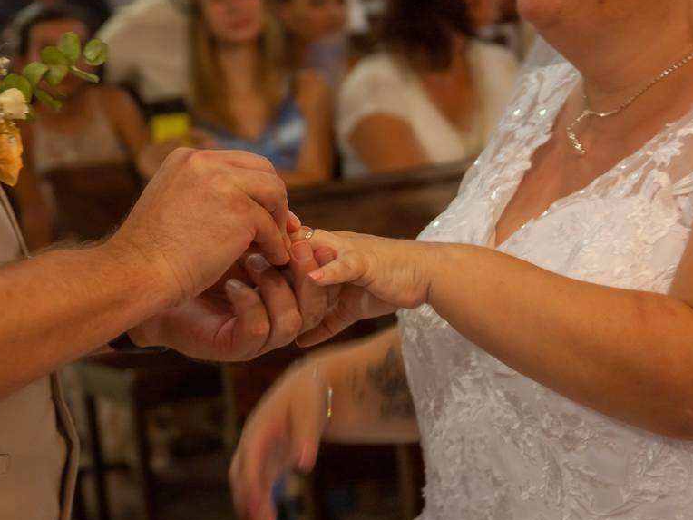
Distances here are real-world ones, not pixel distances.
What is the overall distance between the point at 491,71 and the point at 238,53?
102 centimetres

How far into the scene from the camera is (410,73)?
4.15 m

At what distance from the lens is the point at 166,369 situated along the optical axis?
3.96 metres

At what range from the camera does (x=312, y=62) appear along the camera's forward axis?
4.83 m

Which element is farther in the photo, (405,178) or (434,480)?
(405,178)

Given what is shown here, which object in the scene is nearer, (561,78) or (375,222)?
(561,78)

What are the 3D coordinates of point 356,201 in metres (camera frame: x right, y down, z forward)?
(0.03, -0.18, 3.44)

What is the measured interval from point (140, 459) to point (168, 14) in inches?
84.1

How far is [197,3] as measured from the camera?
14.5ft

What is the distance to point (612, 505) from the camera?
1634mm

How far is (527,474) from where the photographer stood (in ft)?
5.66

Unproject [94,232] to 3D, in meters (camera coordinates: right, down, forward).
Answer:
(-0.96, -0.10, 4.24)

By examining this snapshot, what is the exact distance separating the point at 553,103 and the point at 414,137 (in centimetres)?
206

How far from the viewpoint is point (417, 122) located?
4.15 meters

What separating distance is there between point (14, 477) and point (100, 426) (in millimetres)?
3638

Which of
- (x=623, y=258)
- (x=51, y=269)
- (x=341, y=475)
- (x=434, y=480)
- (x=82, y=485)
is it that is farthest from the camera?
(x=82, y=485)

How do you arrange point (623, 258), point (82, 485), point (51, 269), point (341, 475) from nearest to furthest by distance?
point (51, 269)
point (623, 258)
point (341, 475)
point (82, 485)

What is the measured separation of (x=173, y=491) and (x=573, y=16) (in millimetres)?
3840

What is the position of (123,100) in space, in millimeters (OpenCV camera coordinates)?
(-966, -693, 4817)

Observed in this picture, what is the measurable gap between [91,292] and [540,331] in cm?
59

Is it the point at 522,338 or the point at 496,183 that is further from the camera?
the point at 496,183

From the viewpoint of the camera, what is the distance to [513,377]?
5.65ft

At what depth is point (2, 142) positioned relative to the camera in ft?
5.29
